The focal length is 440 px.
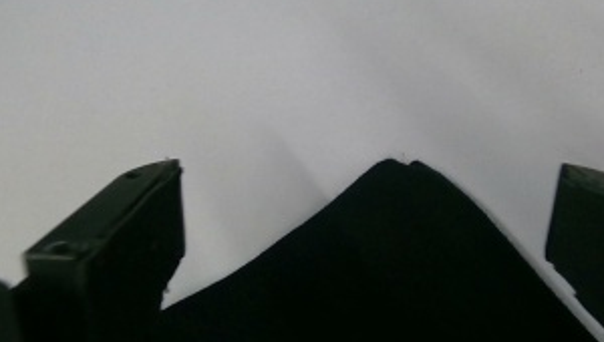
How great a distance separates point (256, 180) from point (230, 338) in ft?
0.15

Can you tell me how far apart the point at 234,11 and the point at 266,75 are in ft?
0.12

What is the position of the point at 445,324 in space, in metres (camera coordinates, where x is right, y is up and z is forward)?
(0.037, -0.039, 0.112)

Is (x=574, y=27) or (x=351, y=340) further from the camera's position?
(x=574, y=27)

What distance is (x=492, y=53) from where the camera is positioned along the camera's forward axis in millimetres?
141

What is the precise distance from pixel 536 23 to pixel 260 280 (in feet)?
0.41

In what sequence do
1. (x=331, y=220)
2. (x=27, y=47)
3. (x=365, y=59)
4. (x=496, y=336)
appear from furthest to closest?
1. (x=27, y=47)
2. (x=365, y=59)
3. (x=331, y=220)
4. (x=496, y=336)

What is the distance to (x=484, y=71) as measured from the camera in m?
0.14

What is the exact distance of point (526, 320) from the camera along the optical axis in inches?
4.25

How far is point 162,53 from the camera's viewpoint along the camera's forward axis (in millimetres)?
173

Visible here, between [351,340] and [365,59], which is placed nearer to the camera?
[351,340]

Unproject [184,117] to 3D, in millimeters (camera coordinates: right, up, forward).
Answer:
(-42, 19, 158)

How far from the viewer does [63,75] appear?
7.08 inches

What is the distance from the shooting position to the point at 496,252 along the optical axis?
0.375 ft

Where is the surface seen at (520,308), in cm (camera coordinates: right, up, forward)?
(5.5, -3.5, 10.9)

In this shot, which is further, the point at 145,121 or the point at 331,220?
the point at 145,121

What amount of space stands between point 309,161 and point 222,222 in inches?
1.30

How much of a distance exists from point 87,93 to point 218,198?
0.248ft

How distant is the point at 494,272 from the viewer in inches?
4.45

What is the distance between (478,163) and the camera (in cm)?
12.8

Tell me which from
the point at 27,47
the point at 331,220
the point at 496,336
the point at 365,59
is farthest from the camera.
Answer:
the point at 27,47

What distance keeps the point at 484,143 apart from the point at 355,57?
0.05 meters

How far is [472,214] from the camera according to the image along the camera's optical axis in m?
0.12
